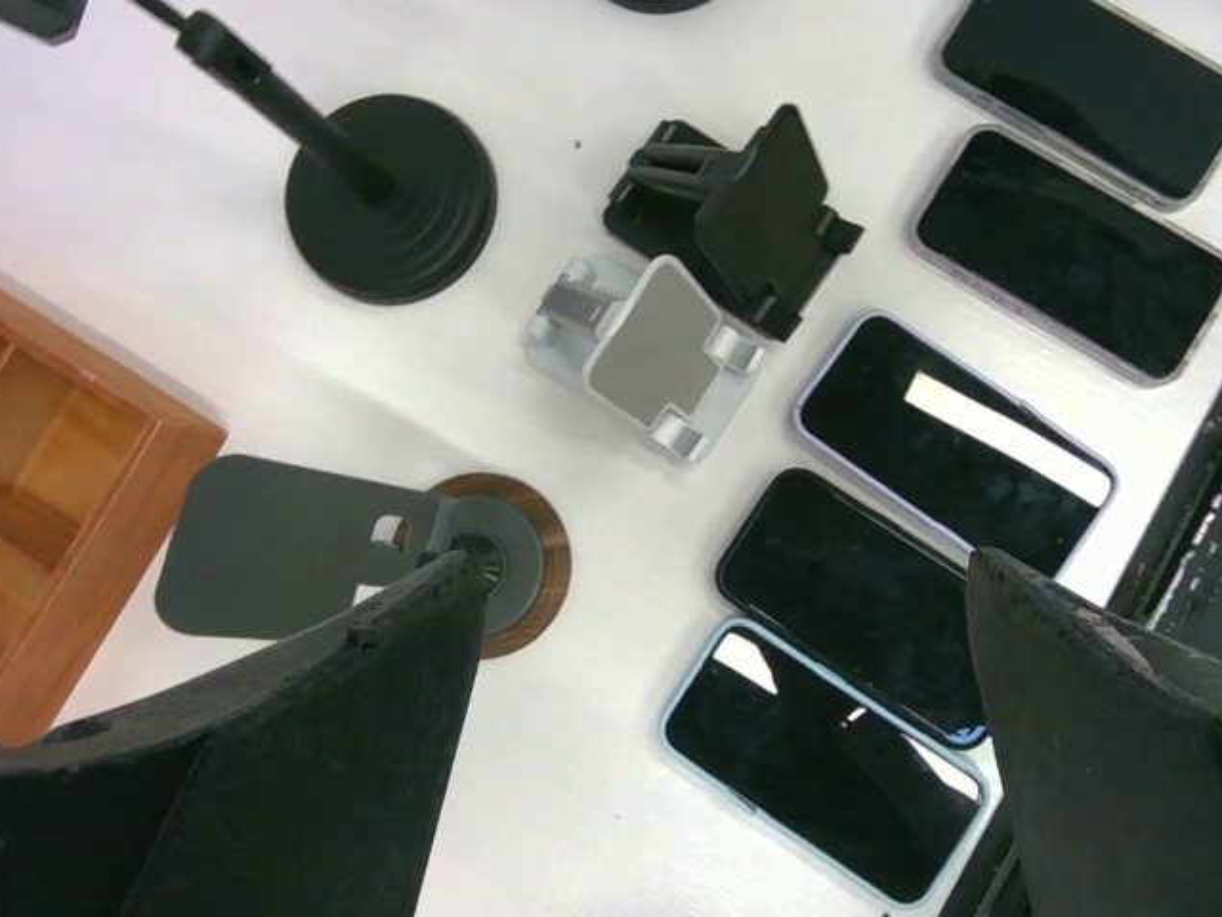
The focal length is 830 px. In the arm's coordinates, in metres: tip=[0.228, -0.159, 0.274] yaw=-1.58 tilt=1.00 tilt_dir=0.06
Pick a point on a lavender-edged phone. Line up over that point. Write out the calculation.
Lavender-edged phone: at (902, 419)
Going straight down, the gripper lands at: (783, 558)
Offset right in the image ≈ 0.058 m
Offset up in the image ≈ 0.067 m
Image right, in the arm's axes = (cos(yaw), sin(yaw)) = (cos(-1.58), sin(-1.58)) = (-0.009, -1.000)
Image up, in the arm's axes = (-sin(yaw), cos(yaw)) = (1.000, -0.009)
Move = offset right * image right + offset up * image up = 0.058 * (-0.009, -1.000) + 0.067 * (1.000, -0.009) = (0.066, -0.059) m
New position = tip + move = (0.228, -0.159) + (0.066, -0.059) = (0.294, -0.218) m
Distance to move = sqrt(0.066^2 + (-0.059)^2) = 0.089 m
Lined up before moving (within 0.02 m)? 0.089 >= 0.02, so no
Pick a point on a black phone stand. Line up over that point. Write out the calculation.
Black phone stand: at (722, 209)
Going straight down, the gripper lands at: (783, 558)
Offset right in the image ≈ -0.019 m
Offset up in the image ≈ 0.139 m
Image right, in the arm's axes = (cos(yaw), sin(yaw)) = (cos(-1.58), sin(-1.58)) = (-0.009, -1.000)
Image up, in the arm's axes = (-sin(yaw), cos(yaw)) = (1.000, -0.009)
Move = offset right * image right + offset up * image up = -0.019 * (-0.009, -1.000) + 0.139 * (1.000, -0.009) = (0.139, 0.018) m
New position = tip + move = (0.228, -0.159) + (0.139, 0.018) = (0.367, -0.141) m
Distance to move = sqrt(0.139^2 + 0.018^2) = 0.140 m
Lined up before moving (within 0.02 m)? 0.140 >= 0.02, so no
